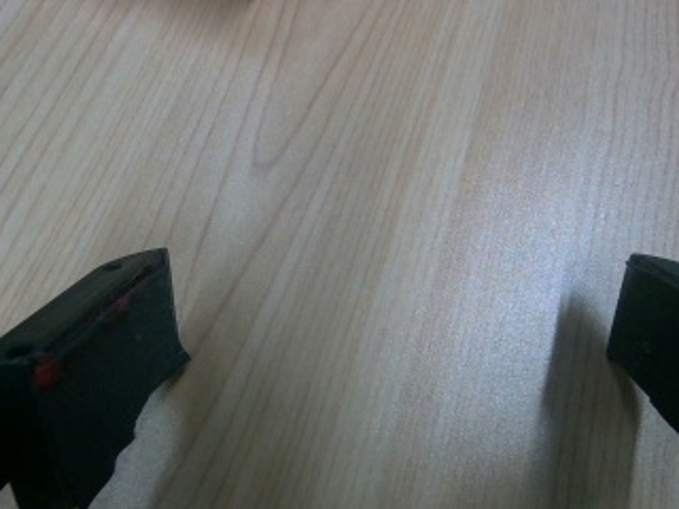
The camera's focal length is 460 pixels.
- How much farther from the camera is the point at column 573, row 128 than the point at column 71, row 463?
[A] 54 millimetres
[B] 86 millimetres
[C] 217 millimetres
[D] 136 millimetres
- [A]
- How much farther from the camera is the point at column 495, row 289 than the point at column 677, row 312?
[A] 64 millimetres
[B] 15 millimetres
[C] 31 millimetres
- [C]
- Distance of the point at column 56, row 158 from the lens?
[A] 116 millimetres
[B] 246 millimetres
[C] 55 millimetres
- [A]
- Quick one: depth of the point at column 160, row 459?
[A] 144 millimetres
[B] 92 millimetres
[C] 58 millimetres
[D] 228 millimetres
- [B]
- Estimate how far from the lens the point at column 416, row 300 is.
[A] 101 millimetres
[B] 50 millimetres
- [A]
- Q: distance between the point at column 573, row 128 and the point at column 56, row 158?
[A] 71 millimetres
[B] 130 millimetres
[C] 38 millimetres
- [B]
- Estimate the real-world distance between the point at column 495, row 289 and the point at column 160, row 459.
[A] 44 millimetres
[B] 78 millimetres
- [B]
